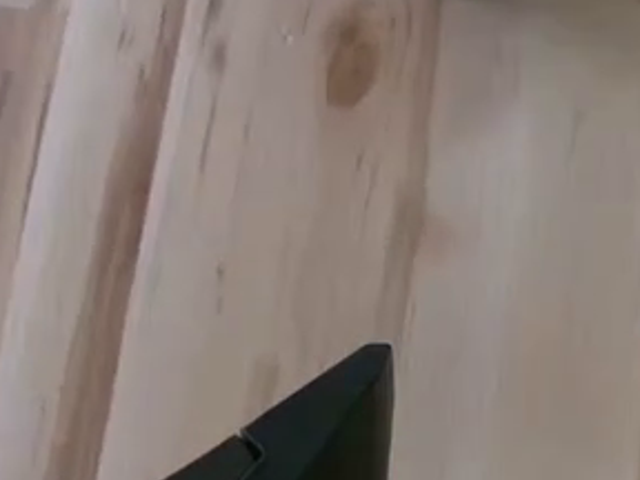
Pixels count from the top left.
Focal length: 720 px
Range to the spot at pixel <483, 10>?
about 259 mm
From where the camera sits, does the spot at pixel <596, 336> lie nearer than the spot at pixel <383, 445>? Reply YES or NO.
NO
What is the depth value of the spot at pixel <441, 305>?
about 245 mm
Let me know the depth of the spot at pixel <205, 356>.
about 261 mm
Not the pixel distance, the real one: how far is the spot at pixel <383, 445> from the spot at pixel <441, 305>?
about 153 mm
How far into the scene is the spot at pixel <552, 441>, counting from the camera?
about 229 mm
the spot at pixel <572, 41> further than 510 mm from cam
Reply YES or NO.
NO
